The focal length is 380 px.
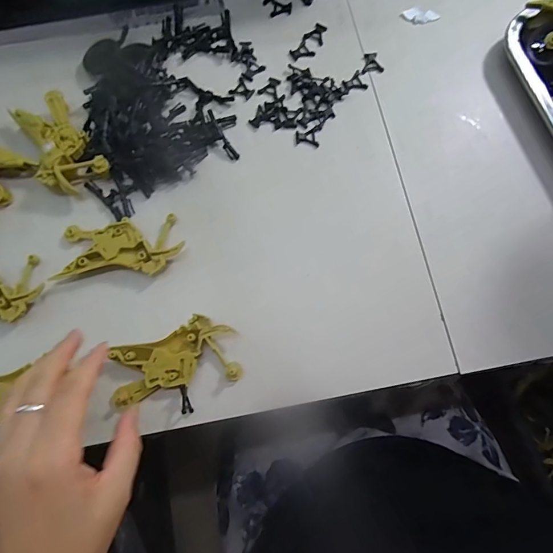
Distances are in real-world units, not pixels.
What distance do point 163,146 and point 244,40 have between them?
13.6 cm

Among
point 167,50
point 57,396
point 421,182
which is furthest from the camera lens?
point 167,50

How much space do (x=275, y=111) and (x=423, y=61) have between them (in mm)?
150

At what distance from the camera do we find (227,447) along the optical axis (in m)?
0.487

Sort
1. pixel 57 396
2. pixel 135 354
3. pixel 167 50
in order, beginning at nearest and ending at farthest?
pixel 57 396 → pixel 135 354 → pixel 167 50

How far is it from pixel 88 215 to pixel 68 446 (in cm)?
19.7

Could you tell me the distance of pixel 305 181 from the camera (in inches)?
13.43

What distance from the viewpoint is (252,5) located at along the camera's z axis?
1.259 feet

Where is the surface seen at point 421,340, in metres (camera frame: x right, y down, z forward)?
(0.115, 0.051, 0.306)

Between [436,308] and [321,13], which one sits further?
[321,13]

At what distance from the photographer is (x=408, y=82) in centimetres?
35.6

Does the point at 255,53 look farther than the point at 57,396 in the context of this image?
Yes

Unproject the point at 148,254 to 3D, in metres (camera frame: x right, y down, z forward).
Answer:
(-0.103, -0.018, 0.309)

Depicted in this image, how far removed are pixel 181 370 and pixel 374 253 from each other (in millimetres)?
183

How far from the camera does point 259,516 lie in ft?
1.339

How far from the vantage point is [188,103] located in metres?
0.356

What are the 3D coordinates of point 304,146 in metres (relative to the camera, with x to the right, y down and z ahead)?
(0.025, -0.116, 0.343)

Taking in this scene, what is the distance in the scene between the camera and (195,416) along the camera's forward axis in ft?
0.942

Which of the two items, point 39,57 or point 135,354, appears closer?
point 135,354

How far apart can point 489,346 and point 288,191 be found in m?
0.206

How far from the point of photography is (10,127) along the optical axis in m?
0.349

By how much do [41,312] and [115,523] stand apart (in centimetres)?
17.9

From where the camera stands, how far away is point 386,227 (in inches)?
12.79
